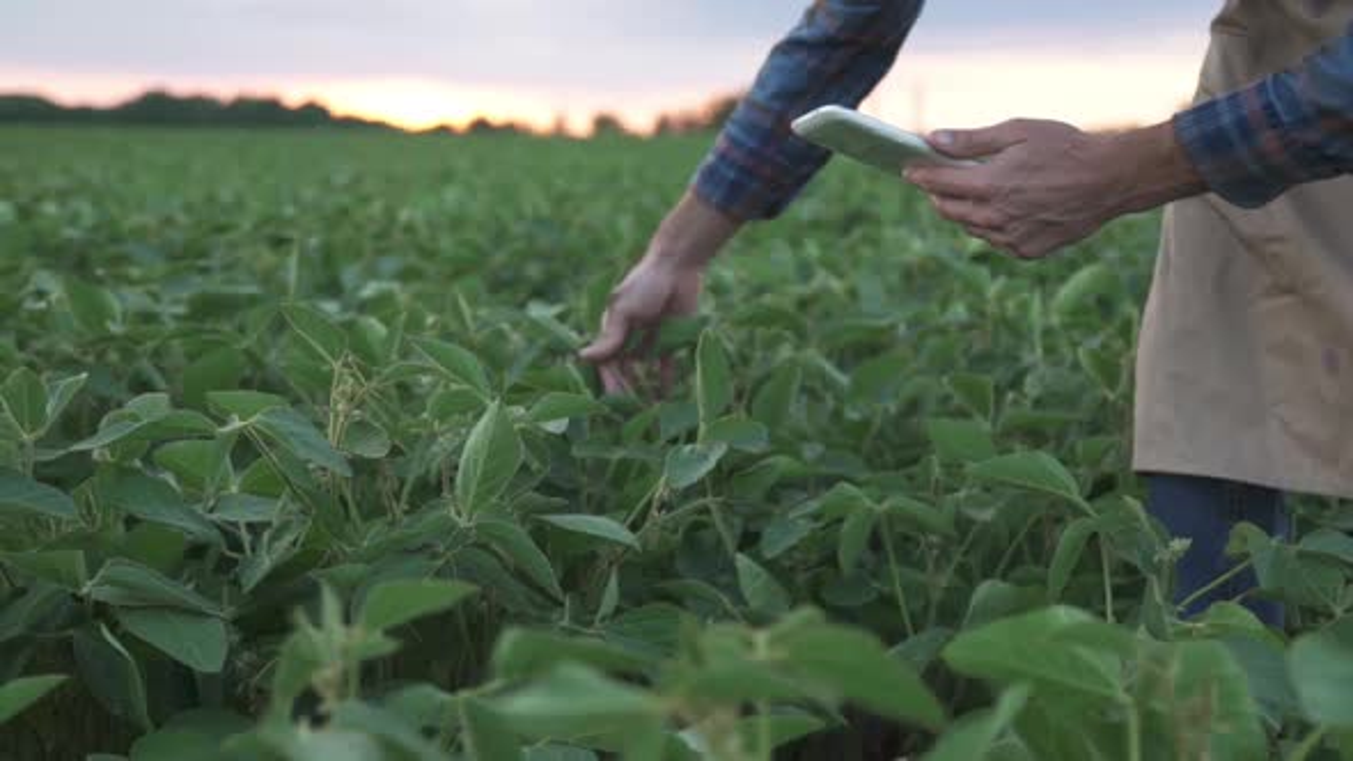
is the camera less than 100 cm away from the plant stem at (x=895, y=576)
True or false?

false

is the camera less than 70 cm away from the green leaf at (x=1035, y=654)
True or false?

false

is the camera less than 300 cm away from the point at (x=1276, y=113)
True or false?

true

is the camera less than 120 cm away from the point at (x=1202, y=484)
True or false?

false

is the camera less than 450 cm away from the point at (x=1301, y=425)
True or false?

true

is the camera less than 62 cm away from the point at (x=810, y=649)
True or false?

false

